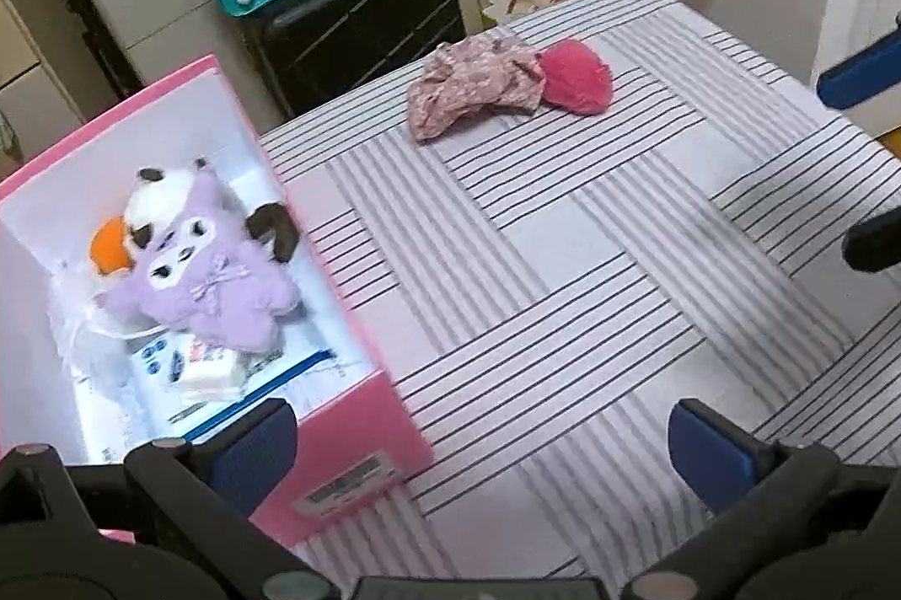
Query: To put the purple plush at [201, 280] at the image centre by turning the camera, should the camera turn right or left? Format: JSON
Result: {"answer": "left"}
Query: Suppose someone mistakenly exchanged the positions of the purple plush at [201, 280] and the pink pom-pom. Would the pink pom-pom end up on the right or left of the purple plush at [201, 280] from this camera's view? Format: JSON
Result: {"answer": "left"}
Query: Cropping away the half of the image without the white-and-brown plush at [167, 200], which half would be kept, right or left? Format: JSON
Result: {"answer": "left"}
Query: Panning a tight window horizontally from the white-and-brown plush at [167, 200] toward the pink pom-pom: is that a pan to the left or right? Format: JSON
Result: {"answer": "right"}
